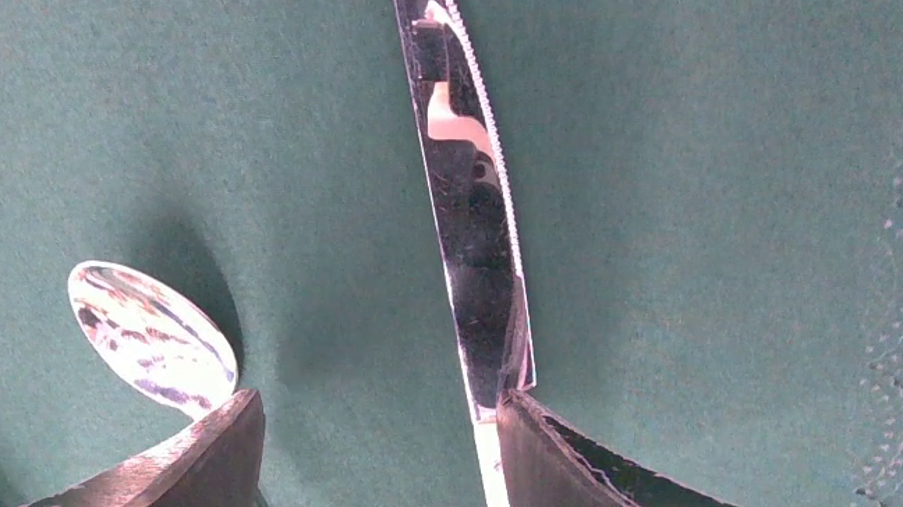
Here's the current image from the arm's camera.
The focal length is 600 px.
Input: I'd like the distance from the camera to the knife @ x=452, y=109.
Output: about 12.9 cm
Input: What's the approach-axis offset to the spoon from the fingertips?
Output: about 1.0 cm
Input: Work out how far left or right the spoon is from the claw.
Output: left by 5.4 cm
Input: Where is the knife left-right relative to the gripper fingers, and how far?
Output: right by 1.6 cm
